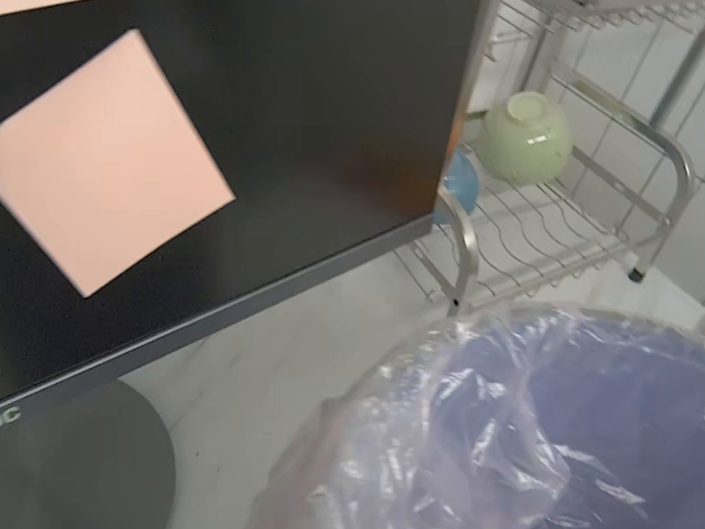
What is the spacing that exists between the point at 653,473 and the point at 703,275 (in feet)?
1.884

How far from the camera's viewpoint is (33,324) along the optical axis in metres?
0.247

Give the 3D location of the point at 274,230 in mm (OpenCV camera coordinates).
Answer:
(-44, -18, 324)

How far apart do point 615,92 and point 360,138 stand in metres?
0.519

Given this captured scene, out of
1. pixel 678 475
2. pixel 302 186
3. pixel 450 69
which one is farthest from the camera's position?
pixel 450 69

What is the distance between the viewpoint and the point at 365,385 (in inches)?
7.69

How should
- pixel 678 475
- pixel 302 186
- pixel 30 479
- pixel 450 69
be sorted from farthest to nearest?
1. pixel 30 479
2. pixel 450 69
3. pixel 302 186
4. pixel 678 475

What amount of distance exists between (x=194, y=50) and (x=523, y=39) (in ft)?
2.134

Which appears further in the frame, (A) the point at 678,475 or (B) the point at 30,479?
(B) the point at 30,479

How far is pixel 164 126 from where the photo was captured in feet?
0.771

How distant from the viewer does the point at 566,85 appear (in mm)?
763

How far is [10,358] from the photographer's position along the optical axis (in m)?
0.248

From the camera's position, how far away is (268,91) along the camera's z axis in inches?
10.53

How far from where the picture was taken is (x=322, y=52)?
28.1 cm

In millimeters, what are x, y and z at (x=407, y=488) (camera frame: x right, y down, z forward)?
(16, 64, 184)

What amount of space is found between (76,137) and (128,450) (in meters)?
0.297

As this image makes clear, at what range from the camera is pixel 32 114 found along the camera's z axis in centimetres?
20.2

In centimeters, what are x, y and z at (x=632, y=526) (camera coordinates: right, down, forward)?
(13.1, 11.6, 29.8)

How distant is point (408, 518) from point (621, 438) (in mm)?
134

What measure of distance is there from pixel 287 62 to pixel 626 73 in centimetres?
58.3

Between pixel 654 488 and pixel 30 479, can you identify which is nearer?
pixel 654 488

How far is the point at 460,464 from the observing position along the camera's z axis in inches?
8.76

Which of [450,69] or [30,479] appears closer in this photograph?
[450,69]
